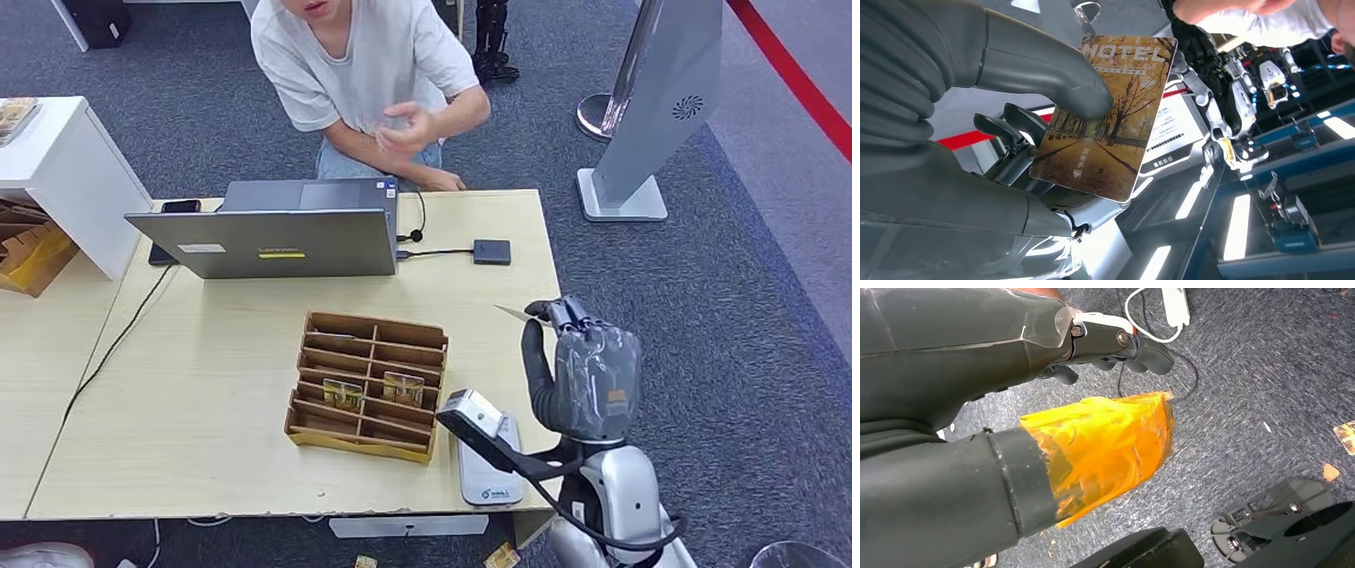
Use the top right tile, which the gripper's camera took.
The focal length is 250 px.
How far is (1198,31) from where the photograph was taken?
1905 mm

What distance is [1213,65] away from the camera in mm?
1855

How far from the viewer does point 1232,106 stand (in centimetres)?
177.5

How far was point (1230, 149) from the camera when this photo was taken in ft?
6.276

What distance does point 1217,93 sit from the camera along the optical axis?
1812 mm

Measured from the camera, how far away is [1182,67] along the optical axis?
180.0cm
